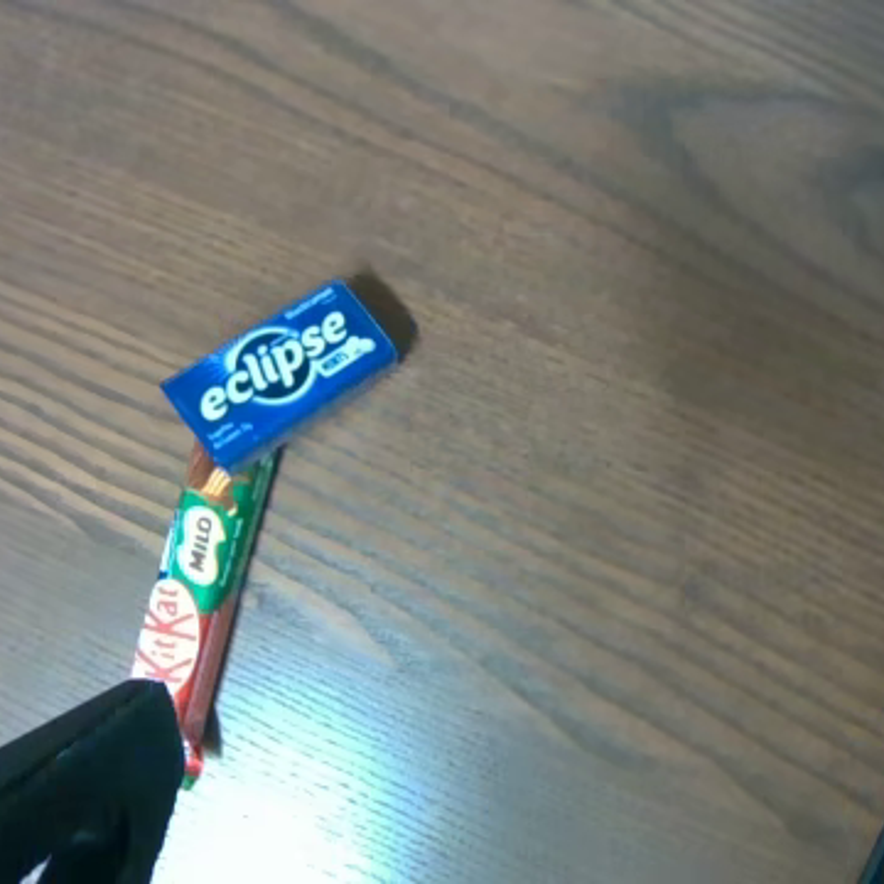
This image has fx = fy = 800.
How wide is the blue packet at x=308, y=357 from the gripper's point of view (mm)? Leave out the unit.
40
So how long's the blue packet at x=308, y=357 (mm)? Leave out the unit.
77
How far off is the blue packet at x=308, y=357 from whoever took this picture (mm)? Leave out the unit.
294
